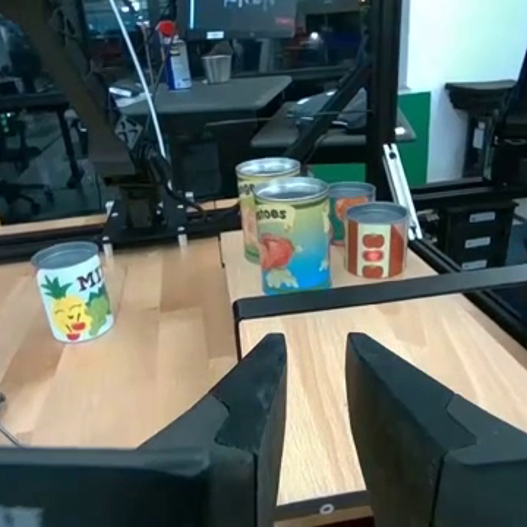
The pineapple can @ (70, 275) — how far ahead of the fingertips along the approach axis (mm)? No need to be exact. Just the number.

325

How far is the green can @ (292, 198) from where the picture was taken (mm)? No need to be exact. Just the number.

401

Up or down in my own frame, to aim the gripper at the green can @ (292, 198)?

down

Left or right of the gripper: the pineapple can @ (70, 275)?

left

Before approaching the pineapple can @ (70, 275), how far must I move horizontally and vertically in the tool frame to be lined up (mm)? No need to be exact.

left by 201, then down by 106

